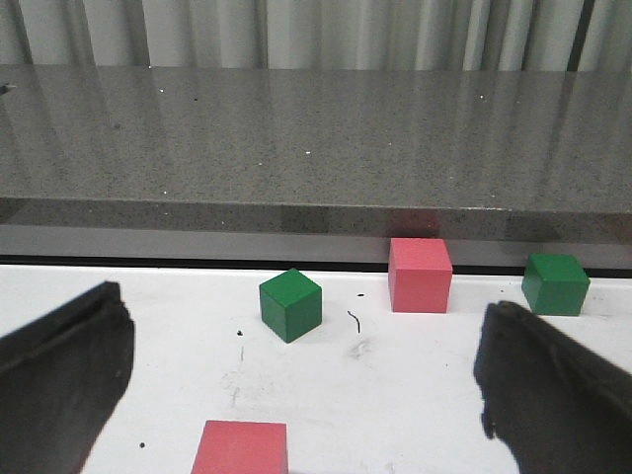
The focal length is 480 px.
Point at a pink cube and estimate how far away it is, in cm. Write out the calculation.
Pixel: (420, 266)
Edges: (419, 311), (421, 238)
Apparent size = √((421 - 419)² + (311 - 238)²) = 73 px
Physical size ≈ 8.1 cm
Depth = focal length · physical size / apparent size = 480 · 8.1 / 73 = 53.3 cm
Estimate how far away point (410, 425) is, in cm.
41.6
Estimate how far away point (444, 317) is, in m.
0.529
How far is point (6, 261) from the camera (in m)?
0.627
